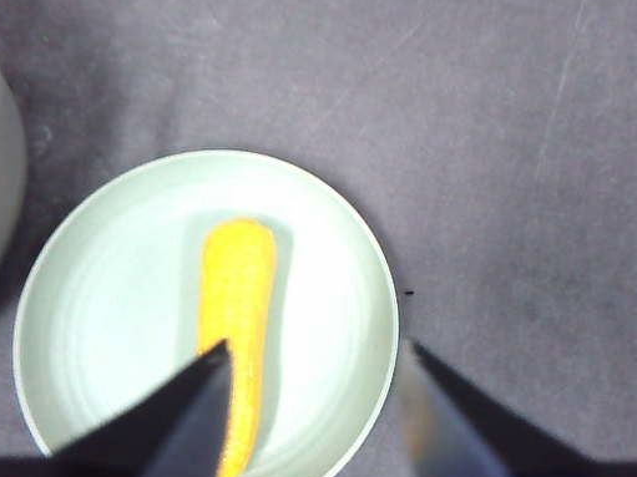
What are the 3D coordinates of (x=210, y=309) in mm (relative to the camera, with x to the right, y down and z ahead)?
(-55, 36, 284)

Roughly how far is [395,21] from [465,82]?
0.222 feet

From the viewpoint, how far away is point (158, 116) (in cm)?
36.8

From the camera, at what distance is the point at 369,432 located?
0.30 metres

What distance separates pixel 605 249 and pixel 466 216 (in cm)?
8.3

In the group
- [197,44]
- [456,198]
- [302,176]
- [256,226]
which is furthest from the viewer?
[197,44]

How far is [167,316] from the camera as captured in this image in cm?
31.8

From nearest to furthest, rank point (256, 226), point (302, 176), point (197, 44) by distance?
point (256, 226), point (302, 176), point (197, 44)

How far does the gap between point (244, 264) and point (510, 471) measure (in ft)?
0.74

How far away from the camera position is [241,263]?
11.46 inches

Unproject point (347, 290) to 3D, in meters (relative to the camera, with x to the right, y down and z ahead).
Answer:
(0.016, 0.030, 0.321)

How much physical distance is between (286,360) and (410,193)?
5.04 inches

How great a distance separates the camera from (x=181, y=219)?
33.4 centimetres

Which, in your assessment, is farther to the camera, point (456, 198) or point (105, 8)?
point (105, 8)

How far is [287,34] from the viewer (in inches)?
15.46

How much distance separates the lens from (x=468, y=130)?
0.37 m

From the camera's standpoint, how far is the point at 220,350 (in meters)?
0.12

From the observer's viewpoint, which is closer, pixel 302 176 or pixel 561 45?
pixel 302 176

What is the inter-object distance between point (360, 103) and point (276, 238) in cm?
11.1

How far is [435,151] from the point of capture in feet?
1.18

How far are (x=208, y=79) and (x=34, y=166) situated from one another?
0.406 feet

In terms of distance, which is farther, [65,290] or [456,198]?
[456,198]

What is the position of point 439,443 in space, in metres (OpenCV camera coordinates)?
(0.022, 0.037, 0.101)
